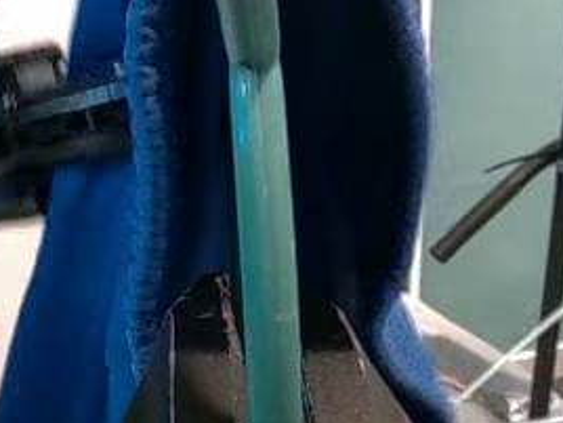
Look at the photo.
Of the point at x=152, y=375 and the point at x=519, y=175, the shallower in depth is the point at x=152, y=375.
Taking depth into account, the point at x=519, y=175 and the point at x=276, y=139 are 64.1 centimeters apart.
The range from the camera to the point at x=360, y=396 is 7.9 centimeters.
